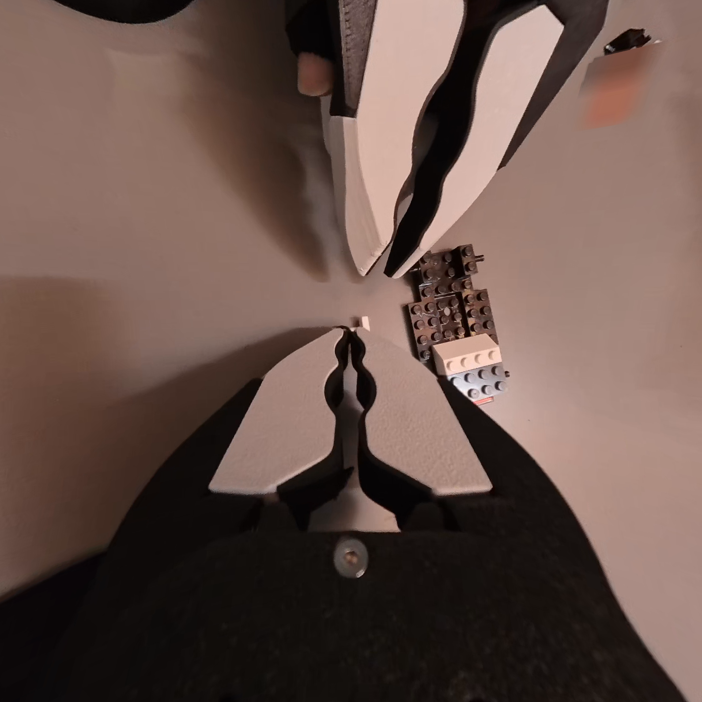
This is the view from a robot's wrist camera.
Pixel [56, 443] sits 0.126 metres from the camera.
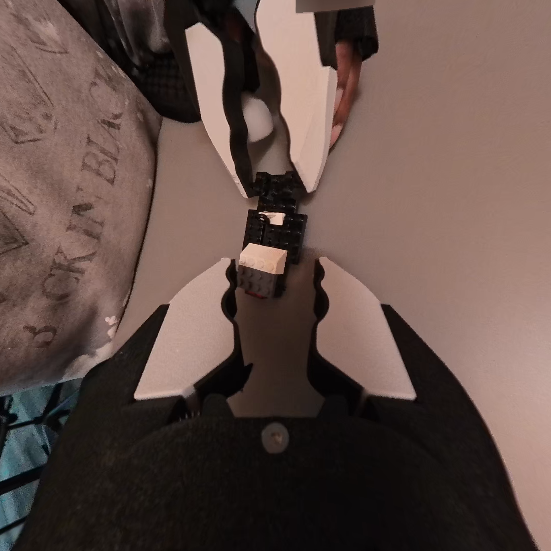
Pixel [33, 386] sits 0.239 metres from the camera.
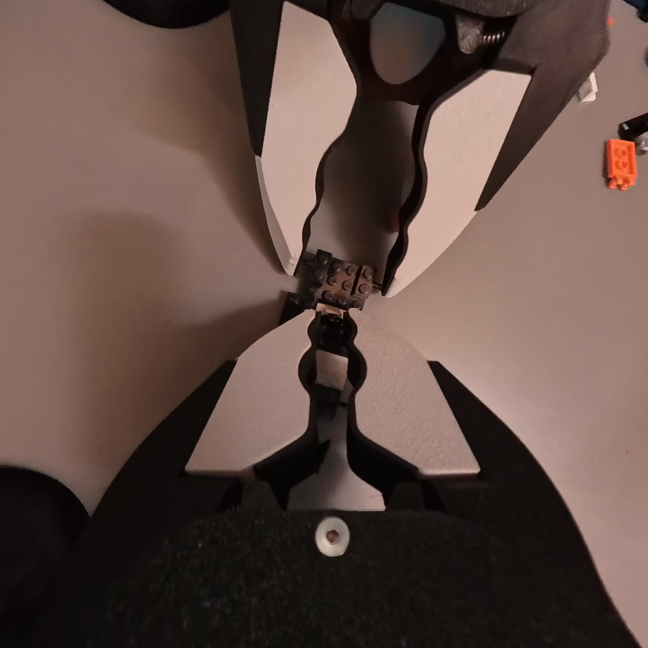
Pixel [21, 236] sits 0.153 metres from the camera.
